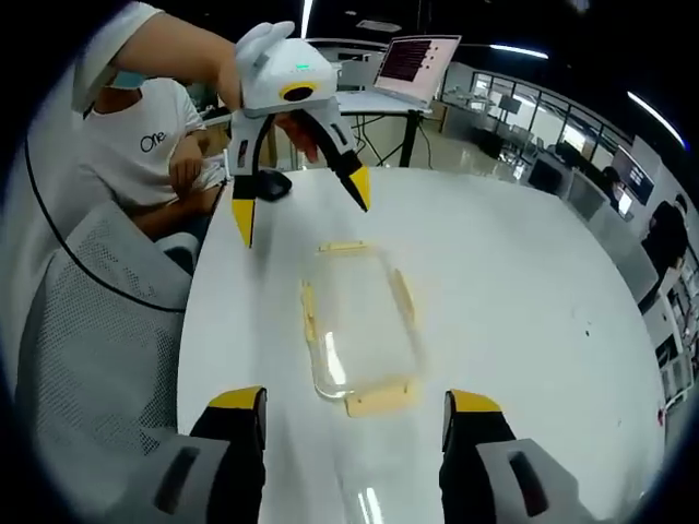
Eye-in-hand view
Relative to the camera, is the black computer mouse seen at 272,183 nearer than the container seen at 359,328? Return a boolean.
False
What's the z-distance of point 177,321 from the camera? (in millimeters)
225 millimeters.
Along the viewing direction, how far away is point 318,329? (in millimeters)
227 millimeters.
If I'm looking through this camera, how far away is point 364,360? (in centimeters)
20.9 centimeters.
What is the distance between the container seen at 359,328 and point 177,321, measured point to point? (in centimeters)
22.6 centimeters.
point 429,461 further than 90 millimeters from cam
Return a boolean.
True
